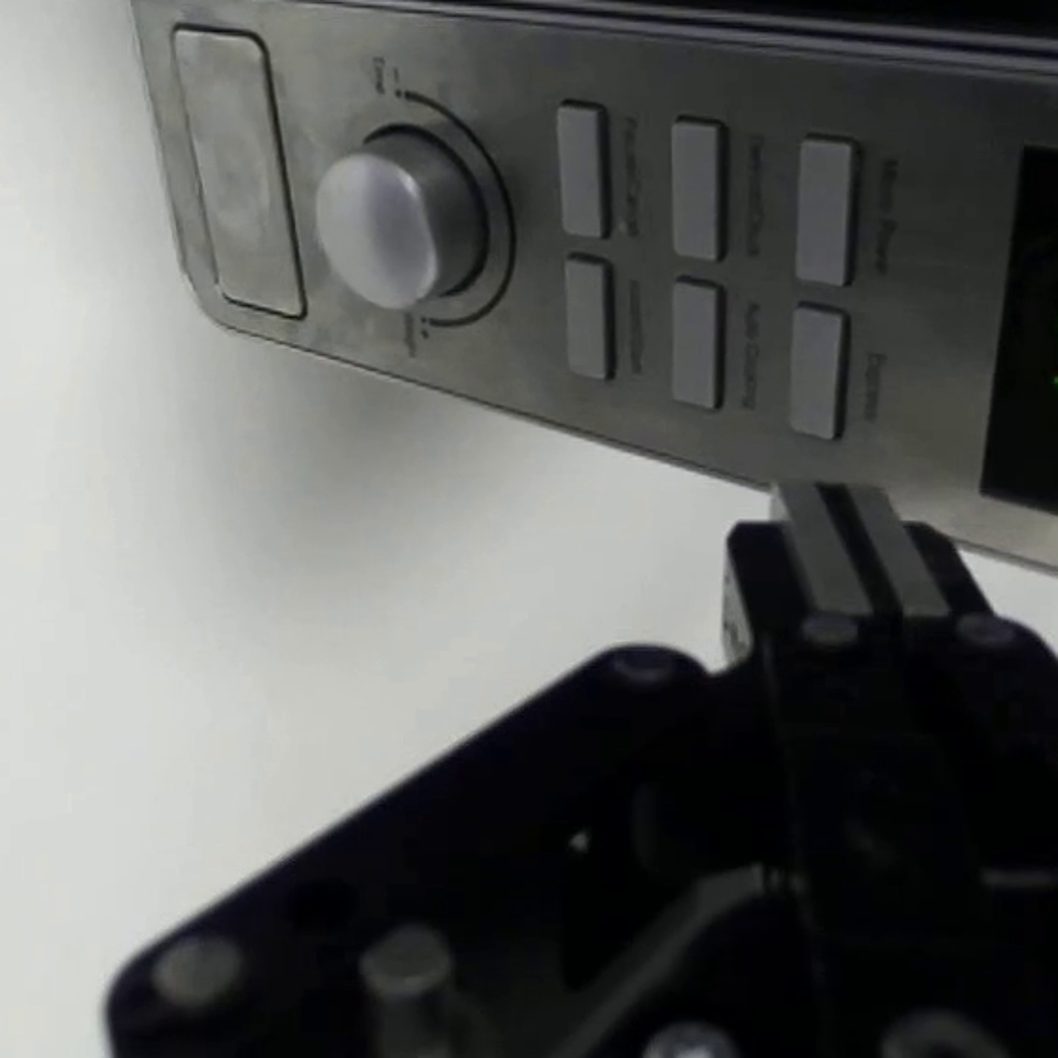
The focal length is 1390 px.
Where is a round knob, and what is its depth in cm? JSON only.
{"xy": [402, 228], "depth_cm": 23.7}
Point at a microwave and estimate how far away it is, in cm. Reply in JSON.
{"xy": [881, 108], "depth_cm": 18.6}
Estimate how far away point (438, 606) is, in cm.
42.0
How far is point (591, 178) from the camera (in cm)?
22.1
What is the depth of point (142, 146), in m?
0.291
